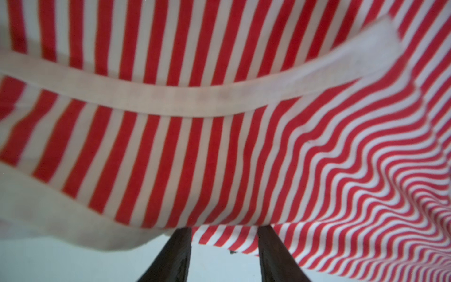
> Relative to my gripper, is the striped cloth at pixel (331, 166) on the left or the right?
Right.
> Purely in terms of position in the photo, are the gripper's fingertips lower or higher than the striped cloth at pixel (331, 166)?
Lower.
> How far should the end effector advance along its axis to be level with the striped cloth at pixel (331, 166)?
2.2 cm.
